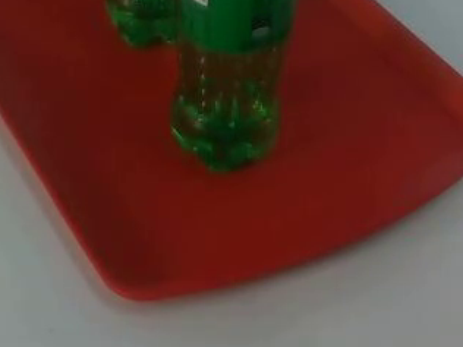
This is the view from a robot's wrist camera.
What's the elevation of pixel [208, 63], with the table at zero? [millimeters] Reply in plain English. It's 79 millimetres up.
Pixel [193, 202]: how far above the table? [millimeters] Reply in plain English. Its height is 0 millimetres.
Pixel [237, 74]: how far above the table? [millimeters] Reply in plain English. It's 75 millimetres up.
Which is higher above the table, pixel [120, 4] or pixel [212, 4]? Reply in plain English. It's pixel [212, 4].
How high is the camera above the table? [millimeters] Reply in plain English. It's 390 millimetres up.
